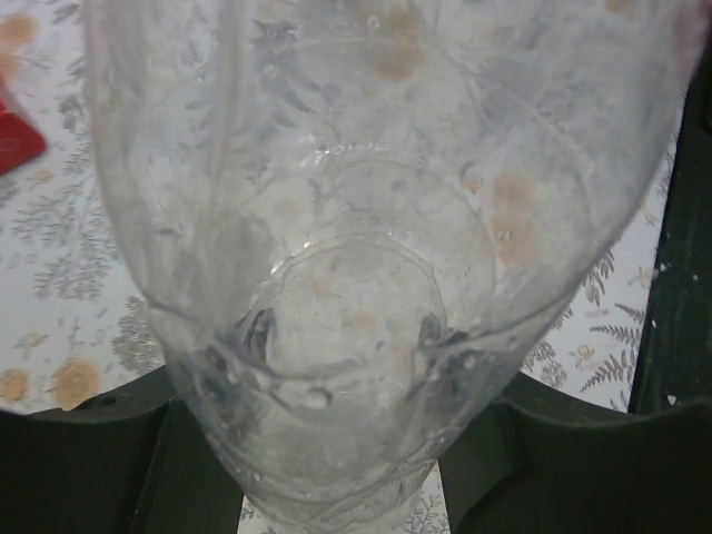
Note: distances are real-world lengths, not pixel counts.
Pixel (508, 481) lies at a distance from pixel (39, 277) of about 0.322 m.
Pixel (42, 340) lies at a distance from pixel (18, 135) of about 0.140 m.
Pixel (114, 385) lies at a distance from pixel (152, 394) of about 0.232 m.
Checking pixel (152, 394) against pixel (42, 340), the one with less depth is pixel (152, 394).
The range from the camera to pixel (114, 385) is 0.277 m.
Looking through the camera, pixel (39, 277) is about 0.291 m away.
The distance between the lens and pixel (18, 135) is 0.292 m.
